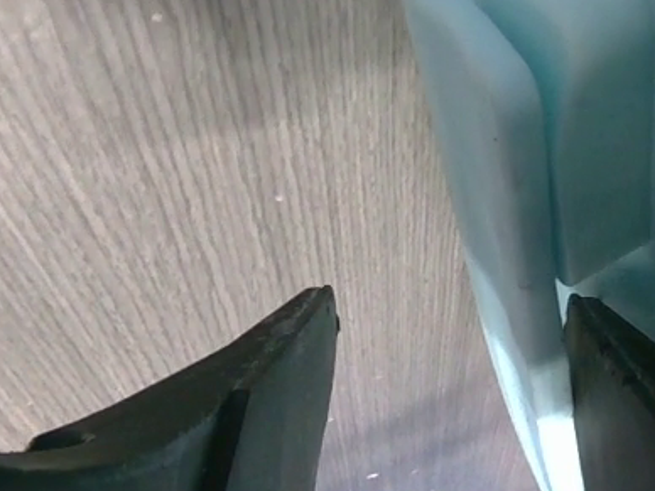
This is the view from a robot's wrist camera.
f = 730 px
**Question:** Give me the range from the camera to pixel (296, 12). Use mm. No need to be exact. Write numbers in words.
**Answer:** one hundred sixty-two millimetres

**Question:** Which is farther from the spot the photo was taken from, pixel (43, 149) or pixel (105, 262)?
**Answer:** pixel (105, 262)

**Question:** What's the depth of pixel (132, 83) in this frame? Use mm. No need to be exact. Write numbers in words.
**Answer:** one hundred sixty-five millimetres

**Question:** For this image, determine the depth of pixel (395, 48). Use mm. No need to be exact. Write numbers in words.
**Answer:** one hundred seventy-seven millimetres

